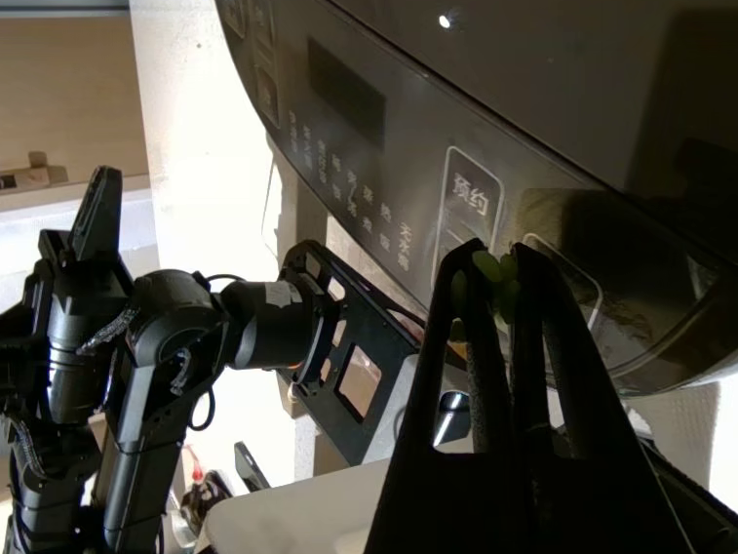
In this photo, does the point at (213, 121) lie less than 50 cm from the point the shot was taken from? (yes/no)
no
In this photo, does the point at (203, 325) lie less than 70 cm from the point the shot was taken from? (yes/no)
yes
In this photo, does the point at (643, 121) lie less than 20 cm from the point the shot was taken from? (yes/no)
yes
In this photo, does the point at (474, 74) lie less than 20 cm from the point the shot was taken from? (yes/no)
yes
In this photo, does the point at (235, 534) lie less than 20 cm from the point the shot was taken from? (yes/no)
no
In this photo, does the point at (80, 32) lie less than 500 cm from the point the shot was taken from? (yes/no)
yes
